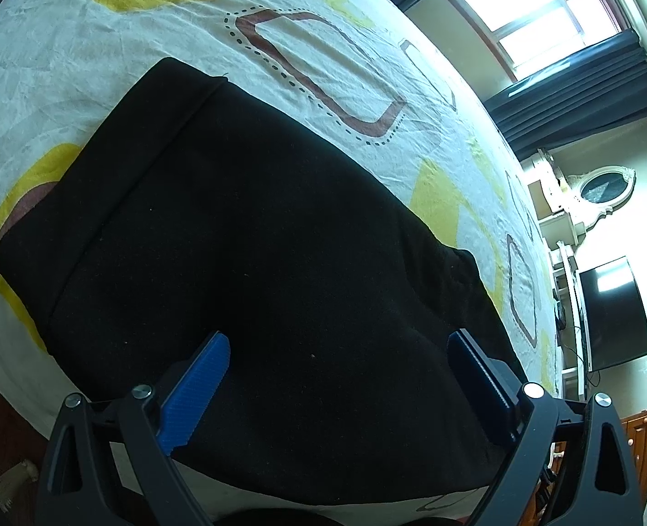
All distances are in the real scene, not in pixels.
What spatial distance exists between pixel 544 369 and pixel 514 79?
3.197 m

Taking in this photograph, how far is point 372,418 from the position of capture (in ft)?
0.431

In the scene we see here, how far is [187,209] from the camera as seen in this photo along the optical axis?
0.349 ft

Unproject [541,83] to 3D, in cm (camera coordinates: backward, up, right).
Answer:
(-182.8, 190.0, 229.6)

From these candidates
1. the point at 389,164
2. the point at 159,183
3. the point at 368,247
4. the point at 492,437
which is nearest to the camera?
the point at 492,437

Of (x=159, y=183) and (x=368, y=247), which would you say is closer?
(x=159, y=183)

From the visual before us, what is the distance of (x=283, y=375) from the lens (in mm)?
115

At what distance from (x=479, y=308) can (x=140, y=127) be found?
0.998 feet

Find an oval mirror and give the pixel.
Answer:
(603, 188)

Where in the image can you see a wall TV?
(613, 311)

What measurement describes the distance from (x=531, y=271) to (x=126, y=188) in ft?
2.744

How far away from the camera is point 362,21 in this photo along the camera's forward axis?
429 millimetres

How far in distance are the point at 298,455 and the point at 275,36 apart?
343 mm

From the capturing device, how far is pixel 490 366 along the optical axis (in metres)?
0.072

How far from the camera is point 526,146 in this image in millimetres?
2507

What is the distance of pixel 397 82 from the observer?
0.380 metres

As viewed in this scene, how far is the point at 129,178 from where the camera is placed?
0.092 meters

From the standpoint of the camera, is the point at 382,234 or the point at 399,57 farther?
the point at 399,57

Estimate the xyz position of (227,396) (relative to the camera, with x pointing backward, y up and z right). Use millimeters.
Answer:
(-102, -55, -40)
